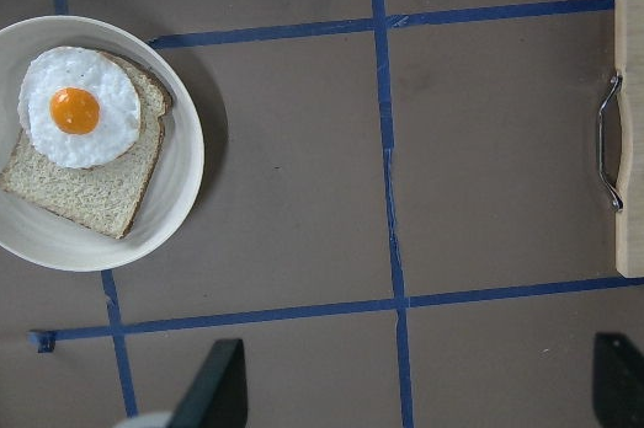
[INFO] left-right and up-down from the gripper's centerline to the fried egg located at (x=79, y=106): 0.23 m left and 0.05 m up.
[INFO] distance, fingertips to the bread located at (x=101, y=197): 0.37 m.
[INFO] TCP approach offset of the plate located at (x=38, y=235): 0.29 m.
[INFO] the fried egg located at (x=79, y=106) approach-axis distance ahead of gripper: 0.27 m.
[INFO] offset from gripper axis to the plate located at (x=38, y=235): 0.28 m left and 0.05 m down.
